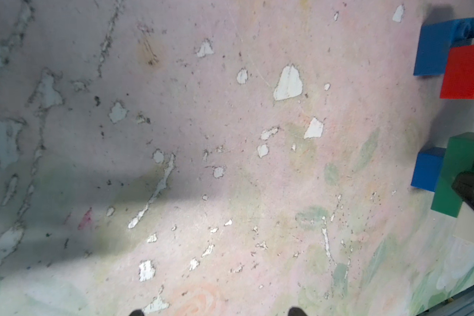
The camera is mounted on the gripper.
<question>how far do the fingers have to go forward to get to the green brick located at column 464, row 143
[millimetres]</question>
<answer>roughly 114 mm</answer>
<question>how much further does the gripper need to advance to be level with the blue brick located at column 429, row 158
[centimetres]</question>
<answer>roughly 13.1 cm</answer>
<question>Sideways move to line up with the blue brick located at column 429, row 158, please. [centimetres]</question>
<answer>right: 18.9 cm</answer>
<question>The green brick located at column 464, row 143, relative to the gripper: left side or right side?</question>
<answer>right</answer>
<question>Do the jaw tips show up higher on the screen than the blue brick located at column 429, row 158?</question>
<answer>no</answer>
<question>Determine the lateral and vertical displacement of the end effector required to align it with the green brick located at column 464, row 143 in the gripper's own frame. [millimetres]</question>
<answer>right: 194 mm / up: 26 mm</answer>
